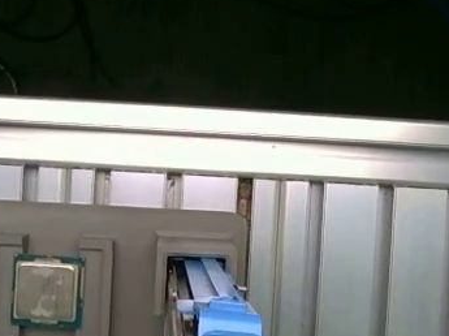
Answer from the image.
In reality, the square silver processor chip at (48,291) is 0.04 metres wide.
